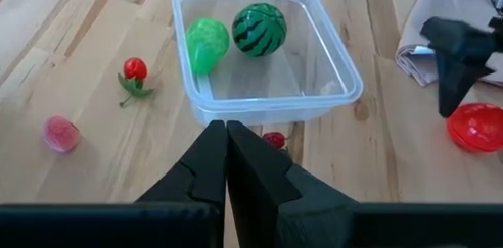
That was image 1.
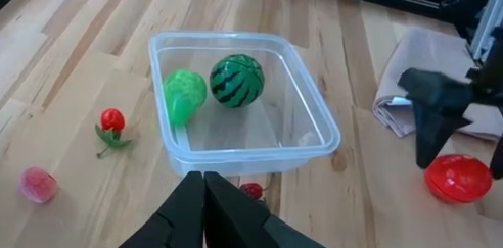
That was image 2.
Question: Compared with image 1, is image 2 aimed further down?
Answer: no

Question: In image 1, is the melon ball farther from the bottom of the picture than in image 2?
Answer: yes

